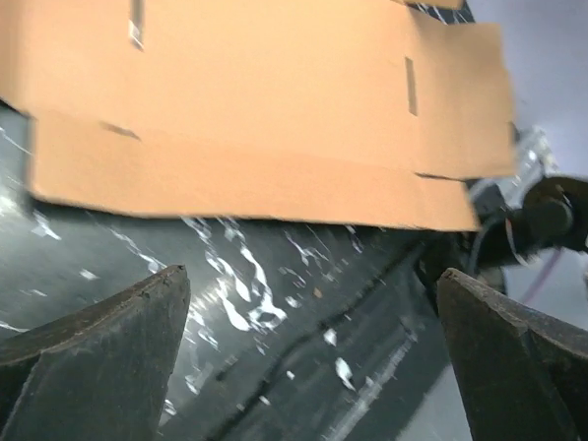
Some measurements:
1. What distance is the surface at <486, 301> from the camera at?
Roughly 10.6 cm.
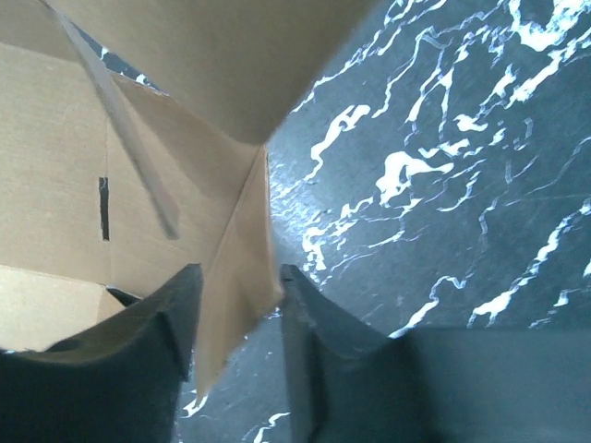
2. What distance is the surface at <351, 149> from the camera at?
Roughly 28.9 cm.
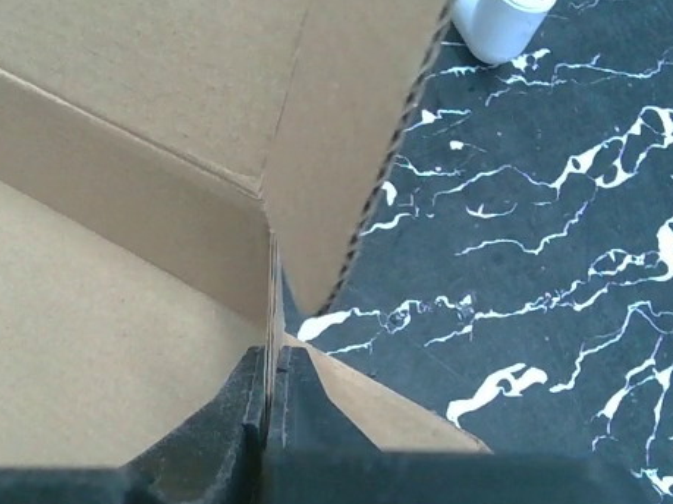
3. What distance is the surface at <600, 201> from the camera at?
Roughly 33.7 cm.
